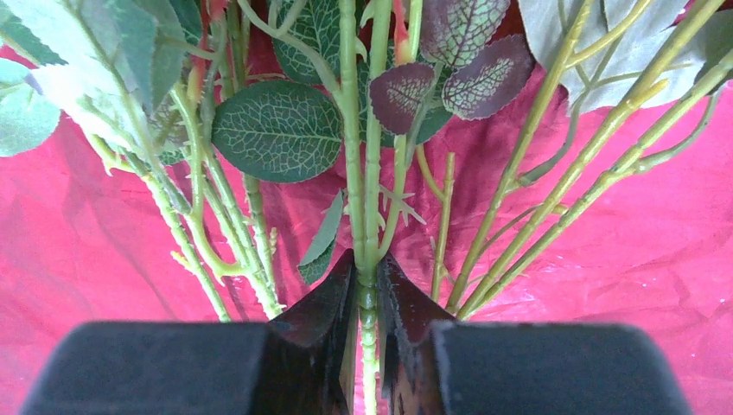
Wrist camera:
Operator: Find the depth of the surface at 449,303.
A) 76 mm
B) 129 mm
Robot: B) 129 mm
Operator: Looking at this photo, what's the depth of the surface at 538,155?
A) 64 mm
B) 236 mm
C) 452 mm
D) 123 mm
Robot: D) 123 mm
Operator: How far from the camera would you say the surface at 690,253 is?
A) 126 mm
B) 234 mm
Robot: A) 126 mm
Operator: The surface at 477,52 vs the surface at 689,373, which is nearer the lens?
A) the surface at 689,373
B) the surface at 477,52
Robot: B) the surface at 477,52
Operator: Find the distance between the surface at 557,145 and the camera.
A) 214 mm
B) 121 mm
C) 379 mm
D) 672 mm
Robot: B) 121 mm
